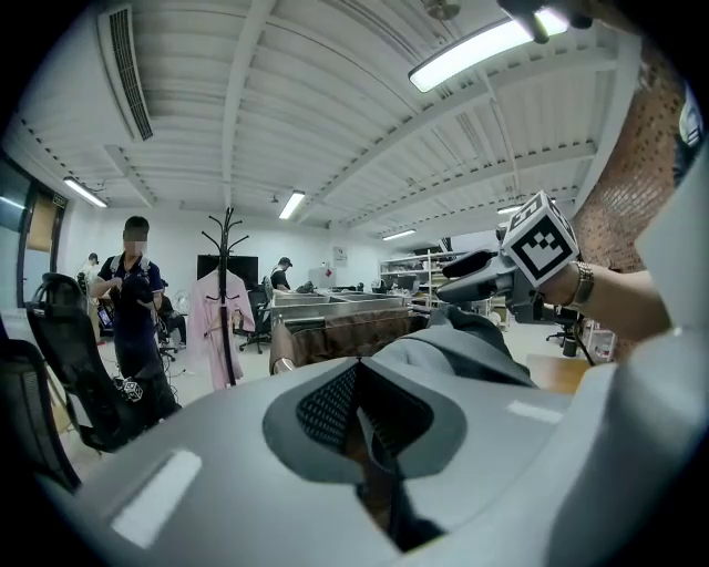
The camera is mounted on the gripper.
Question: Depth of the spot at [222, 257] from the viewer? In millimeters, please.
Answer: 1089 millimeters

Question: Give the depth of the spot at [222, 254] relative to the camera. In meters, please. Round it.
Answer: 1.09 meters

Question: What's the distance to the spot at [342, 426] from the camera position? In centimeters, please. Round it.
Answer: 8 centimeters

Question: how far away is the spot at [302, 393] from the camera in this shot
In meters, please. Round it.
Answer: 0.06 meters

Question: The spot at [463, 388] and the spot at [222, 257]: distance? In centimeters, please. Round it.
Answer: 151 centimeters

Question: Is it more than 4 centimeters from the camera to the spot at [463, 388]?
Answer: yep

